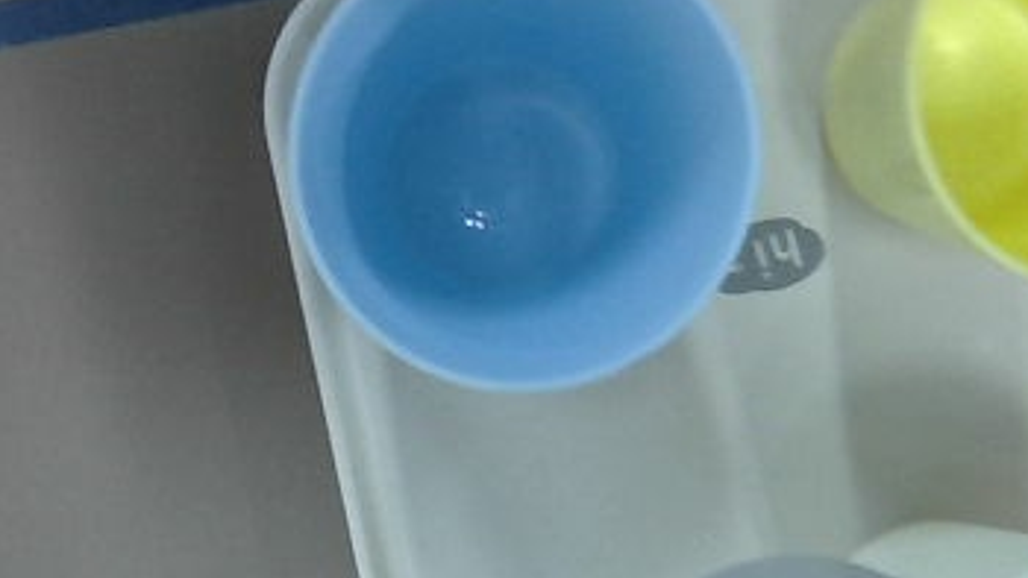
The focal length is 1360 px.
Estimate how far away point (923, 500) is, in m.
0.319
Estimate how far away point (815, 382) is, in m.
0.312
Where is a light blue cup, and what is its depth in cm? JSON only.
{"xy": [527, 133], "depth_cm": 29.6}
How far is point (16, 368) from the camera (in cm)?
30.2
